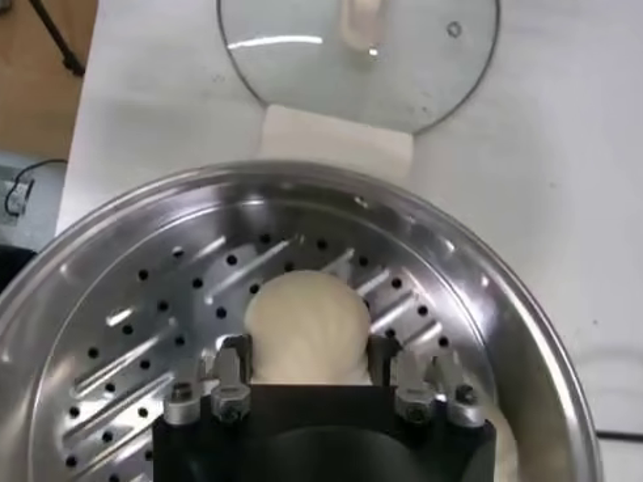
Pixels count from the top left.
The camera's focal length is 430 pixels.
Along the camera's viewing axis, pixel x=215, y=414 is 145 mm out.
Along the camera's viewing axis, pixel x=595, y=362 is 434 mm out.
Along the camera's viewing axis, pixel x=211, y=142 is 417 mm out.
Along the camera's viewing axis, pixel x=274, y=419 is 145 mm out.
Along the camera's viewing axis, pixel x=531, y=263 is 433 mm out.
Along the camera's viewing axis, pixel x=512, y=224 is 434 mm out.
